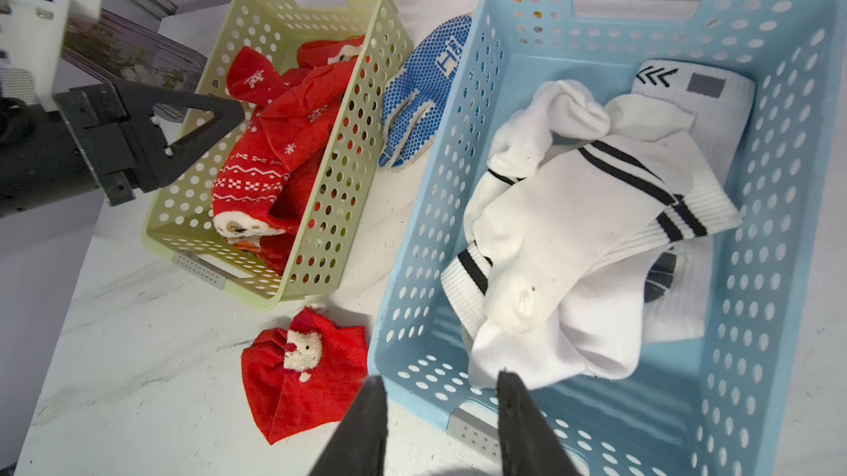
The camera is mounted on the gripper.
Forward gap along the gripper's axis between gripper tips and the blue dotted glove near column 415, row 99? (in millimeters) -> 296 millimeters
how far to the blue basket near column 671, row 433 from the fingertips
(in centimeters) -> 23.1 centimeters
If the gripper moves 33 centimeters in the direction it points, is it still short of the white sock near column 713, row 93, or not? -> No
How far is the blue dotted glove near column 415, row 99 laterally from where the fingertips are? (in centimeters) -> Left: 2.6 centimeters
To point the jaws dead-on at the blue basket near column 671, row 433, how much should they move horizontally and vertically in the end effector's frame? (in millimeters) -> Right: 156 millimeters, down: 149 millimeters
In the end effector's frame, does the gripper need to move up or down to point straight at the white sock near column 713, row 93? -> Up
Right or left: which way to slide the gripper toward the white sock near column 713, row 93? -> Right
